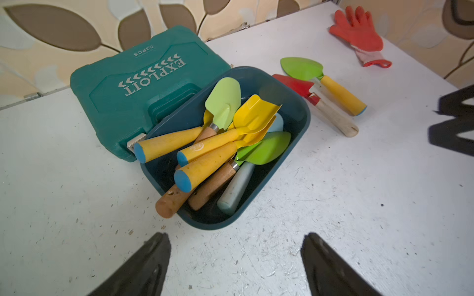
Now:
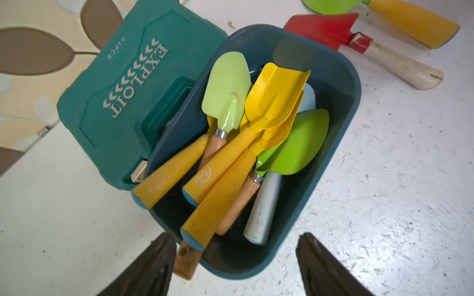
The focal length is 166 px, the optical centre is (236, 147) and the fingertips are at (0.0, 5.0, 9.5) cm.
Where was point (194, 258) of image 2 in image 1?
[178, 201]
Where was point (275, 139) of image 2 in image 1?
[252, 142]
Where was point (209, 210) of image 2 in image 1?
[200, 164]
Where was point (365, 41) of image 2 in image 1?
[316, 98]
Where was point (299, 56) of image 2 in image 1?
[276, 95]
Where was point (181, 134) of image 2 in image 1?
[180, 122]
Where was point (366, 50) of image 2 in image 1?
[317, 103]
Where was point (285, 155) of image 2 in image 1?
[258, 152]
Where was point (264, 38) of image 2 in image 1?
[255, 78]
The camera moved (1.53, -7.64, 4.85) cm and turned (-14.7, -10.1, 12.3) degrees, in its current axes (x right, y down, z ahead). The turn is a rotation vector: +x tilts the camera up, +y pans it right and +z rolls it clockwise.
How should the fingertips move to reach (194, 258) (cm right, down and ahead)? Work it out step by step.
Match in image 1: (178, 201)
Lens distortion: small
Corrected for the turn = (178, 201) rotated by (14.7, 10.1, -12.3) degrees = (218, 163)
Shift in y = 163 - 258 = -95 px
Pixels from centre = 163 - 147 = 16 px
Depth = (focal length * move down - pixels from centre * move ahead) / shift = (166 * (-7.64) - 16 * 4.85) / (-95) = (-1268.24 - 77.6) / (-95) = -1345.84 / (-95) = 14.2 cm
Right of the camera ~ -3.6 cm
Down from the camera ~ 9.0 cm
Offset = (right, down, depth) - fingertips = (-3.6, 9.0, 14.2) - (0.0, 5.0, 9.5) = (-3.6, 4.0, 4.7) cm
Between the fingers? no
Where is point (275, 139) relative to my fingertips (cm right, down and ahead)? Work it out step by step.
Match in image 1: (252, 142)
Lens distortion: small
Corrected for the turn = (252, 142) rotated by (14.7, 10.1, -12.3) degrees = (277, 90)
Shift in y = 90 - 139 = -49 px
Pixels from centre = 90 - 147 = -57 px
Depth = (focal length * move down - pixels from centre * move ahead) / shift = (166 * (-7.64) - (-57) * 4.85) / (-49) = (-1268.24 - (-276.45)) / (-49) = -991.79 / (-49) = 20.2 cm
Right of the camera = (x - centre x) * depth / focal length = (275 - 236) * 20.2 / 166 = 4.7 cm
Down from the camera = (y - centre y) * depth / focal length = (139 - 147) * 20.2 / 166 = -1.0 cm
Offset = (right, down, depth) - fingertips = (4.7, -1.0, 20.2) - (0.0, 5.0, 9.5) = (4.7, -6.0, 10.7) cm
Between the fingers? no
